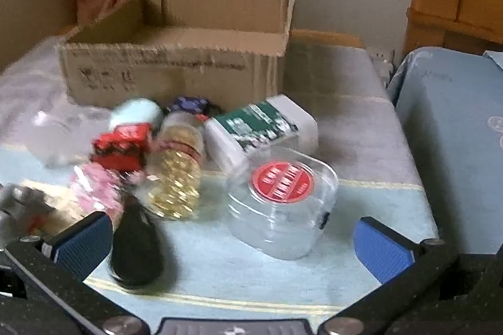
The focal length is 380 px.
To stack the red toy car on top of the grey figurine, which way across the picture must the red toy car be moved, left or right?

left

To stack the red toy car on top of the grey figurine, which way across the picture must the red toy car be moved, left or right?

left

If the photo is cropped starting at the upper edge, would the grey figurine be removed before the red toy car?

no

